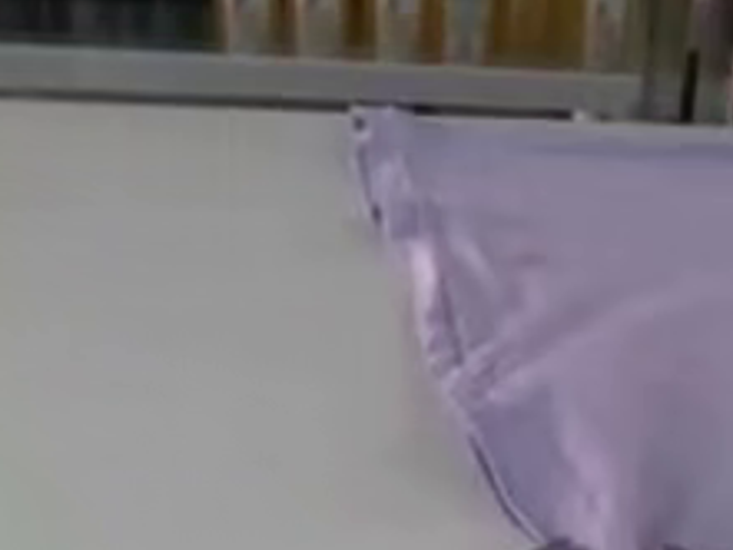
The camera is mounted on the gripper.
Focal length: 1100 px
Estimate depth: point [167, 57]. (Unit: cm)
It's 108.6 centimetres away.
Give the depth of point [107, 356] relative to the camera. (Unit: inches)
Somewhere near 13.2 inches.
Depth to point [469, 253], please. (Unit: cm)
Around 41.1 centimetres.
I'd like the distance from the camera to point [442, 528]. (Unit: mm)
Estimated at 258 millimetres.
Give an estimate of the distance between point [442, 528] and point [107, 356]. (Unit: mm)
~127 millimetres
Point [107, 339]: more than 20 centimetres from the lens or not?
Yes.
